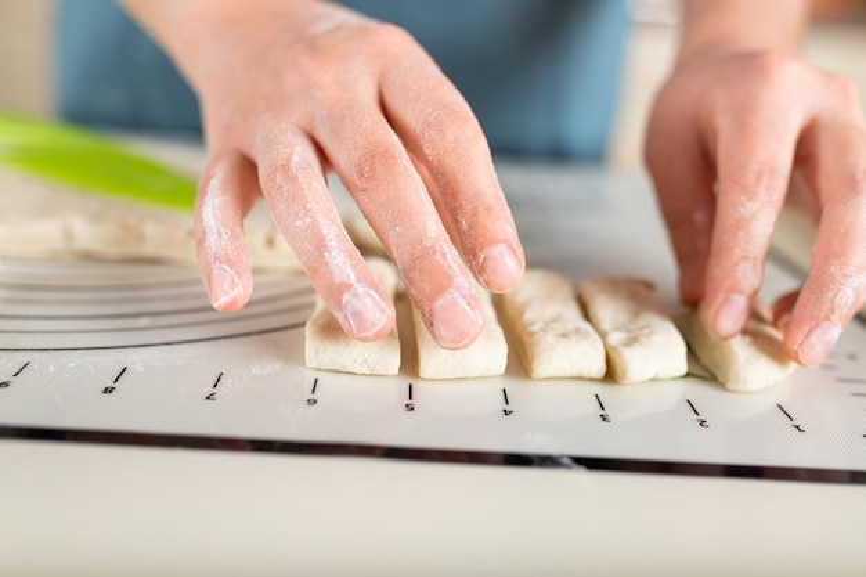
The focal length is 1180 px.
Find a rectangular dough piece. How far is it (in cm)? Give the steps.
Position in the image: (347, 347)
Edge pixels: (324, 368), (396, 271)
Size in pixels = √((396 − 324)² + (368 − 271)²) = 121 px
True size ≈ 3.3 cm
Distance from the camera = focal length × true size ÷ size in pixels = 1180 × 3.3 ÷ 121 = 32.2 cm
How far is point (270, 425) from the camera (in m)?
0.297
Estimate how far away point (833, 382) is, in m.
0.349
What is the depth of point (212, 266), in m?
0.318
